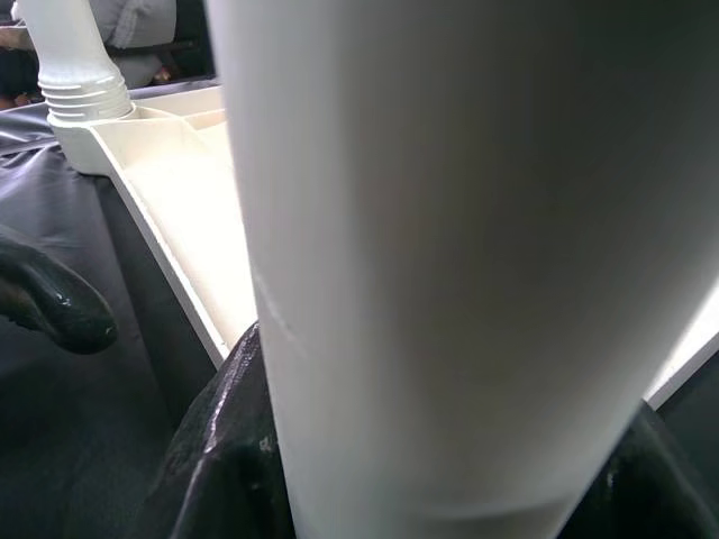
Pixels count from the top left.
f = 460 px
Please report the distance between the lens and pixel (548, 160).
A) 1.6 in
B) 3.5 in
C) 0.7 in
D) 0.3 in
A

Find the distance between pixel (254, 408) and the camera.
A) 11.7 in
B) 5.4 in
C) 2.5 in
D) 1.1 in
C

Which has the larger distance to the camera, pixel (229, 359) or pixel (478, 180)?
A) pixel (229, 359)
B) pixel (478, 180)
A

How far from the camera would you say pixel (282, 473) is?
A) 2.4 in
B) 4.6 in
A

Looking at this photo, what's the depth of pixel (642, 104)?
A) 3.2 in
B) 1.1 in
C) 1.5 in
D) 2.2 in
C

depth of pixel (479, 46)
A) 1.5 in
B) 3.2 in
A

